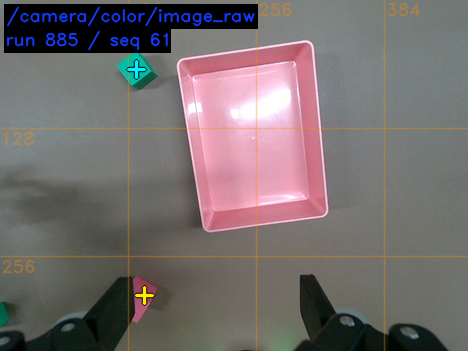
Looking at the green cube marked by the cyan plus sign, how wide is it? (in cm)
Approximately 5.2 cm

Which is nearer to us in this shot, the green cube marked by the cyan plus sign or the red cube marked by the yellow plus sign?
The green cube

